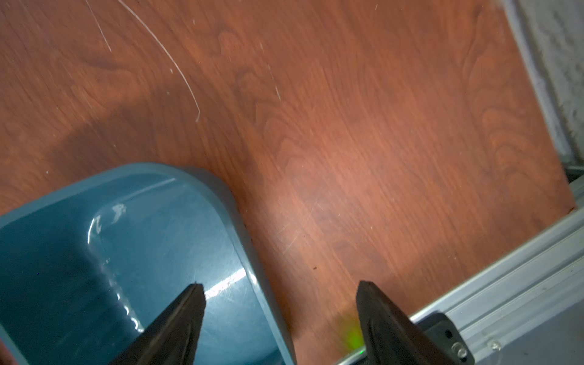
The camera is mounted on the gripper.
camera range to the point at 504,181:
0.198m
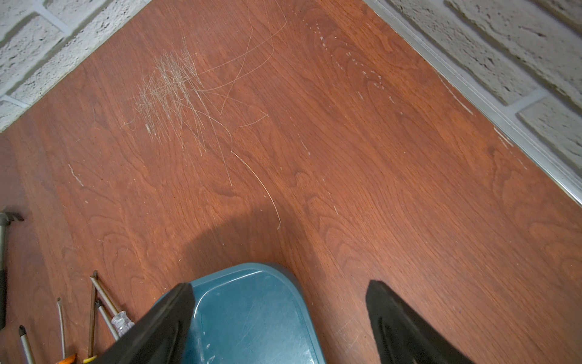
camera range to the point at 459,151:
0.226m
